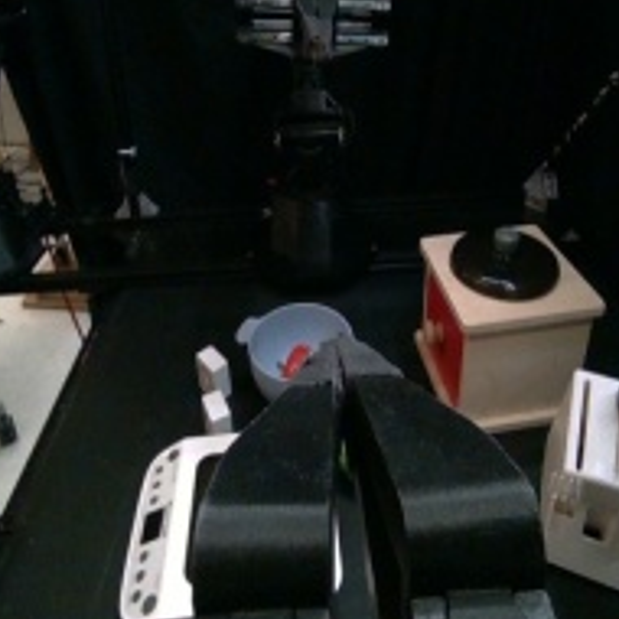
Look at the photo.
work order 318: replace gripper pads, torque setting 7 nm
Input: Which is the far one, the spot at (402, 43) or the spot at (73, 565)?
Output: spot at (402, 43)
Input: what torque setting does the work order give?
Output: 7 nm
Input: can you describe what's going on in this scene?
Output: a black gripper is reaching over a dark work surface with a few toy-kitchen-looking items on it. there's a pale bowl with something red inside, two small white blocks, a white panel with buttons, and a wooden box with a black lid on top. another robot arm stands at the back against a dark curtain.
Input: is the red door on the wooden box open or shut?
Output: it's shut
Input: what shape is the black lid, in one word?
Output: round
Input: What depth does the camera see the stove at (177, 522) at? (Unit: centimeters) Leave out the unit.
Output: 45.4
